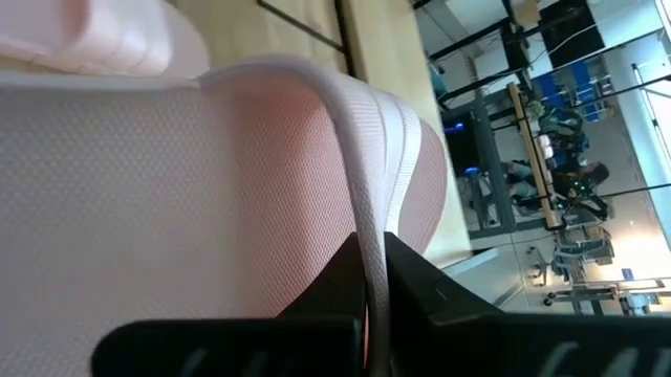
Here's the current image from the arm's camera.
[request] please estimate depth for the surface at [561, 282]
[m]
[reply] 4.51 m
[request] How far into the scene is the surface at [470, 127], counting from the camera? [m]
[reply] 3.07 m
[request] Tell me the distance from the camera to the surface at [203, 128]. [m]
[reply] 0.12 m
